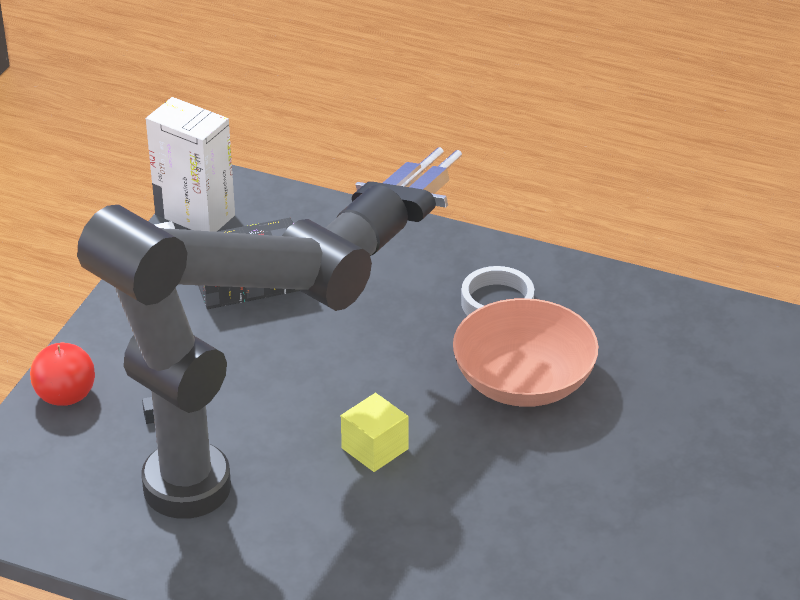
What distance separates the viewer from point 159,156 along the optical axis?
2828 millimetres

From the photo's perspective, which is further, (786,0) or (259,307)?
(786,0)

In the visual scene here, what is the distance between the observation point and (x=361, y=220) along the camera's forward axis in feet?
8.113

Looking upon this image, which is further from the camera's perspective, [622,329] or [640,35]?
[640,35]

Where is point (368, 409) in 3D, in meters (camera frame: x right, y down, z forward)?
(-0.037, 0.130, 2.524)

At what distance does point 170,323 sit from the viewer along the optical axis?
228.5cm

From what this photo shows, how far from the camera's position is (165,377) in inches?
91.88

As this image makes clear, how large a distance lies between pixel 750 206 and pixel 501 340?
1482mm

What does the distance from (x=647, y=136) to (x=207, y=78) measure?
2.983 ft

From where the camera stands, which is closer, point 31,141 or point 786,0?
point 31,141

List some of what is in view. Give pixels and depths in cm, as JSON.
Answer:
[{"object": "bowl", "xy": [525, 351], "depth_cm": 267.9}]

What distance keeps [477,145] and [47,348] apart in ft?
5.718

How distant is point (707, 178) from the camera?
13.484 ft

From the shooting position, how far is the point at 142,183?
410.4 cm

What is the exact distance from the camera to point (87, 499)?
249.2 centimetres

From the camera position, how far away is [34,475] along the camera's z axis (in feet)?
8.275

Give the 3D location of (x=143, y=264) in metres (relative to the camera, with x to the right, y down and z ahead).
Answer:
(-0.263, -0.036, 2.182)

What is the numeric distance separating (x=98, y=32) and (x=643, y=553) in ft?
7.983
